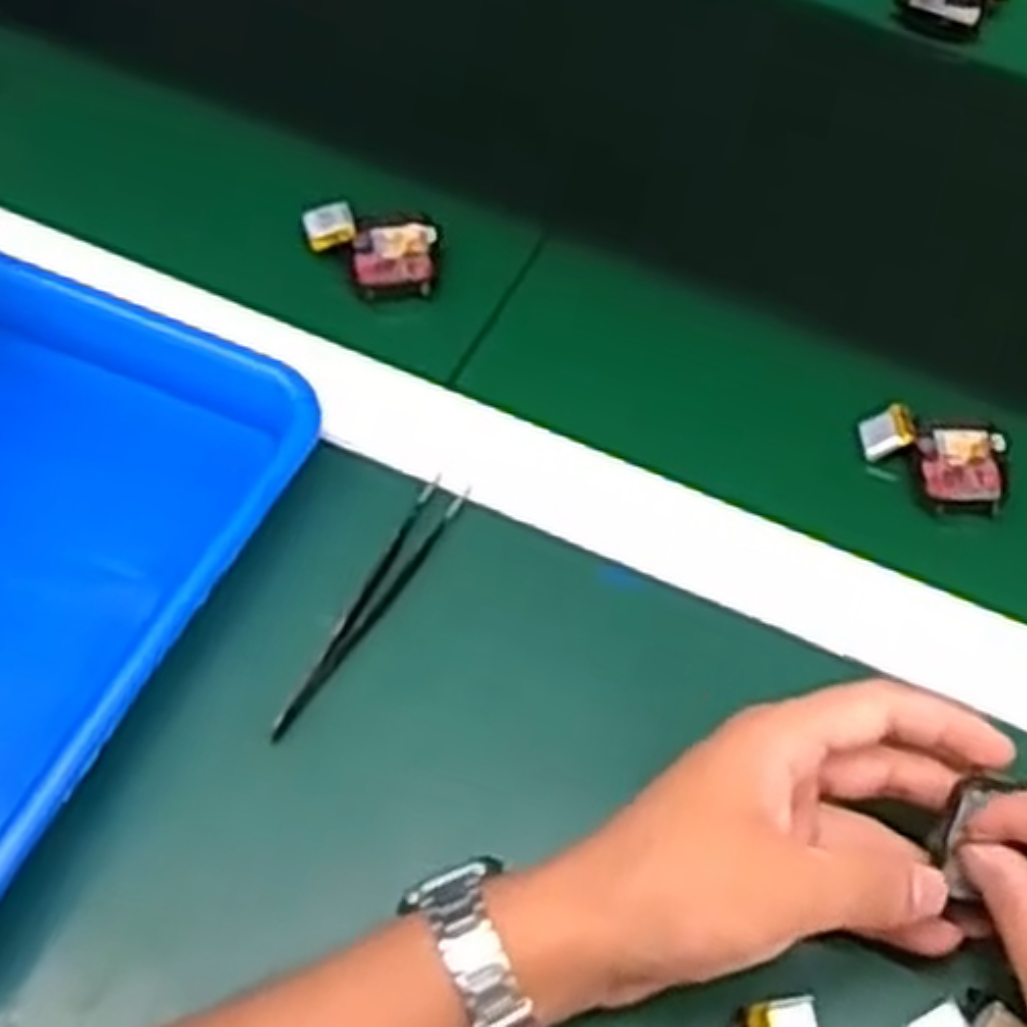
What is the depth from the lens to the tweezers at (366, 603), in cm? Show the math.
Edge pixels: (449, 492), (271, 742)
True size parallel to the image plane ≈ 11.0 cm
Size in pixels = √((449 − 271)² + (742 − 492)²) = 307 px
Focal length ≈ 1510 px
Depth = focal length × true size / size in pixels = 1510 × 11.0 / 307 = 54.1 cm
